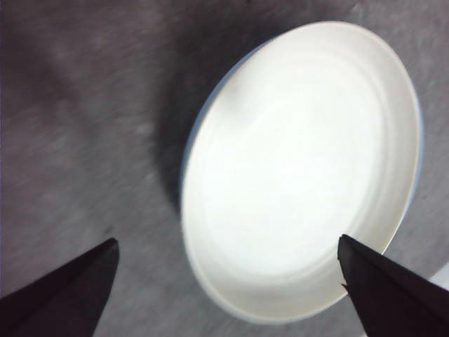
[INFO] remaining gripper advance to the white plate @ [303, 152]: 119 millimeters
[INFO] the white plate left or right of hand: right
